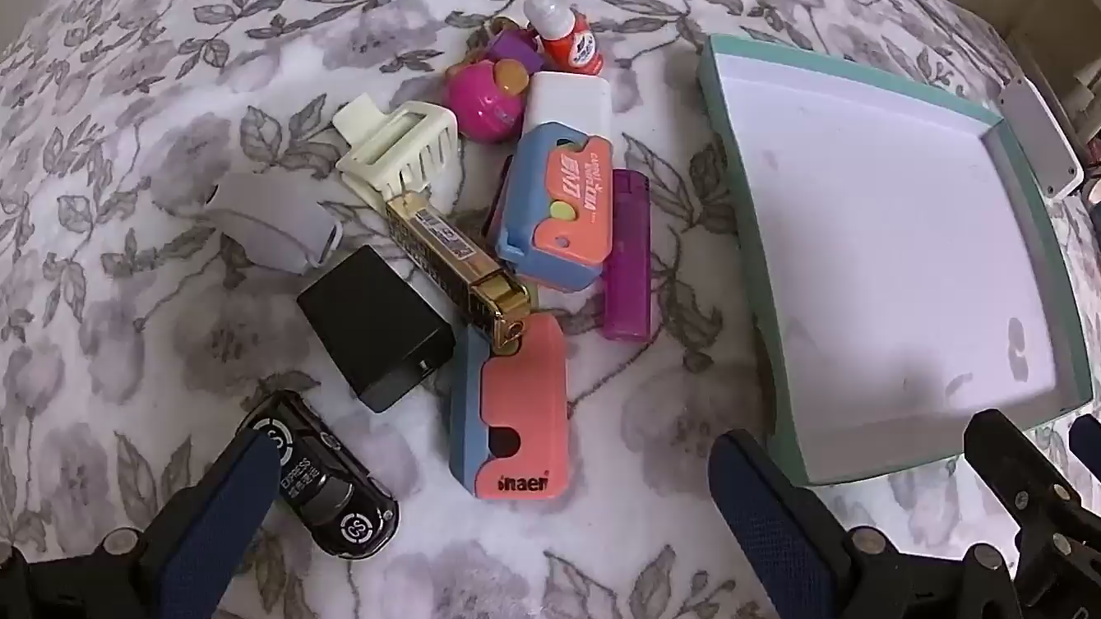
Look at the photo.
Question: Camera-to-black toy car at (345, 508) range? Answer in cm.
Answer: Roughly 16.4 cm

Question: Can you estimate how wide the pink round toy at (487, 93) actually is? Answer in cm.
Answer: Roughly 3.7 cm

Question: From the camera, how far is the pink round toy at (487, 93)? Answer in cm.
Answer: Roughly 21.7 cm

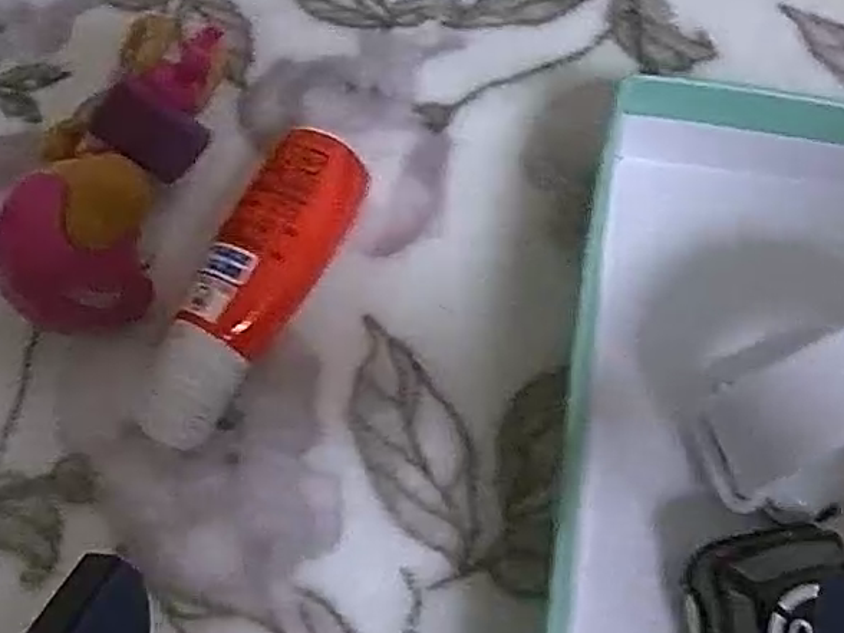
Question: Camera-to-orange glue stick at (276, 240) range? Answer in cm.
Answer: Roughly 18.3 cm

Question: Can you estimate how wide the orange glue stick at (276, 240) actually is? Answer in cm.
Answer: Roughly 2.2 cm

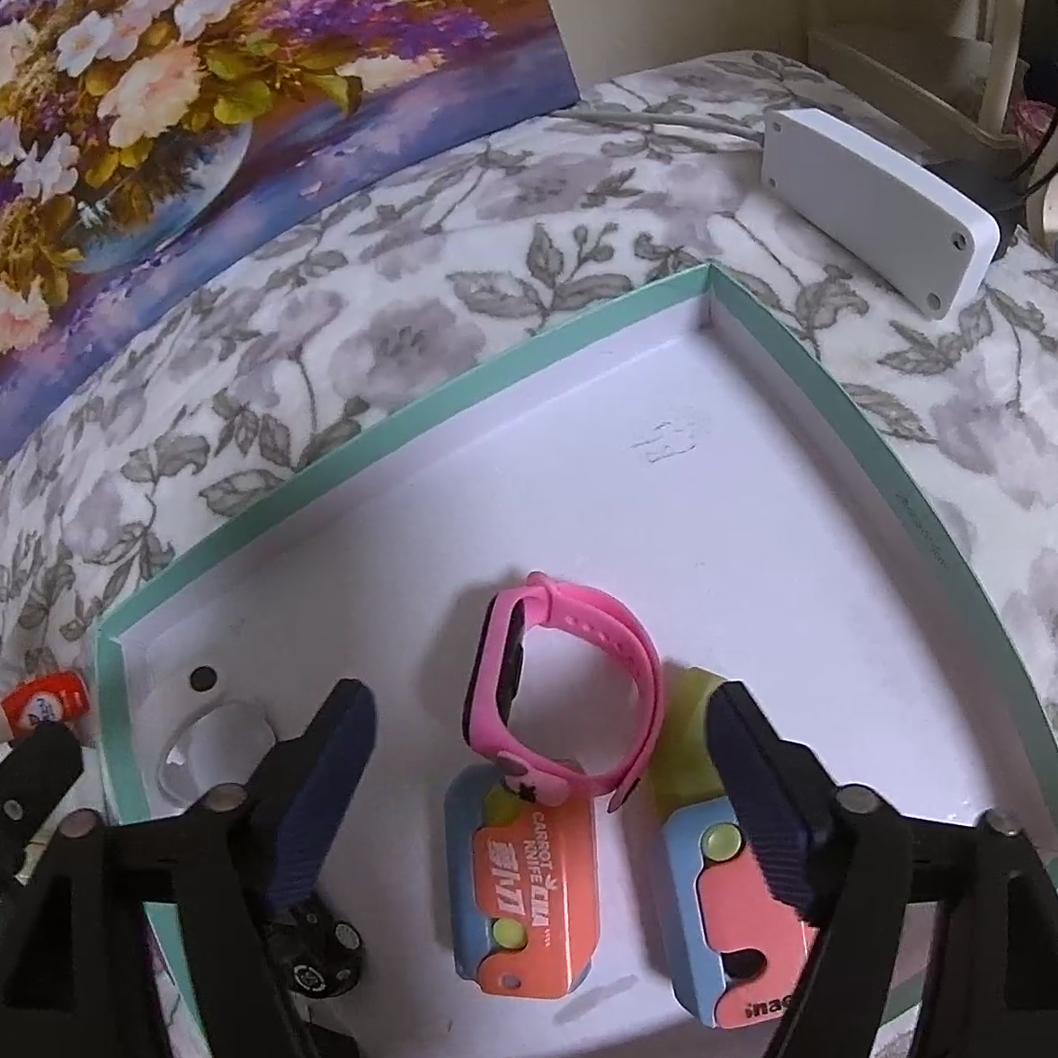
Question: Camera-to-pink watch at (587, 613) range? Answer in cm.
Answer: Roughly 15.2 cm

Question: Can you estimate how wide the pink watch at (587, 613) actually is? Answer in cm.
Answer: Roughly 4.8 cm

